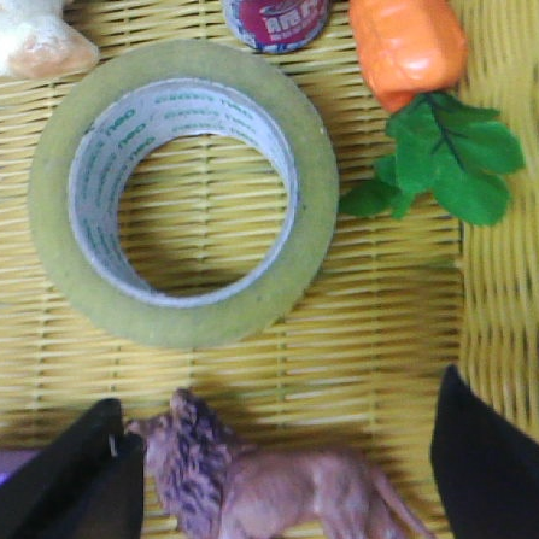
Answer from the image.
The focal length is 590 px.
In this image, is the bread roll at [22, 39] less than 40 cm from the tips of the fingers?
yes
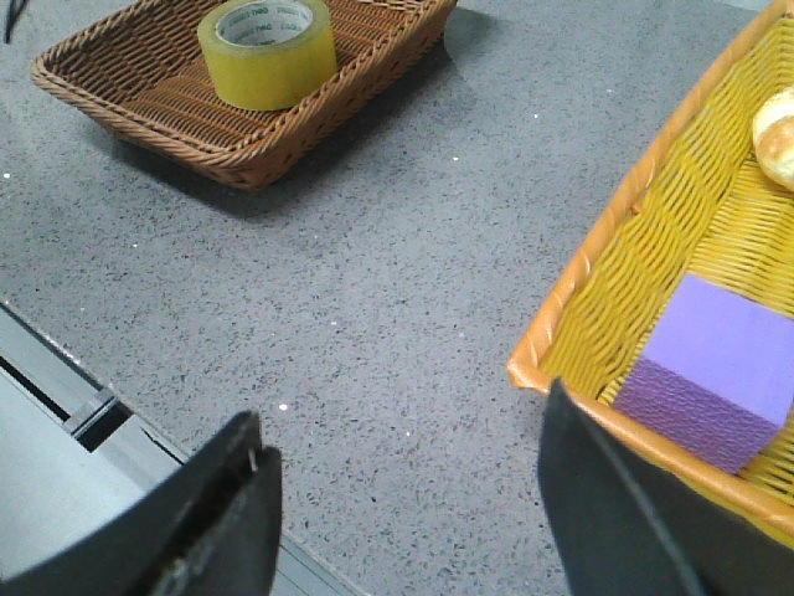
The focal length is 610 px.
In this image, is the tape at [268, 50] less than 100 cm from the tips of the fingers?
yes
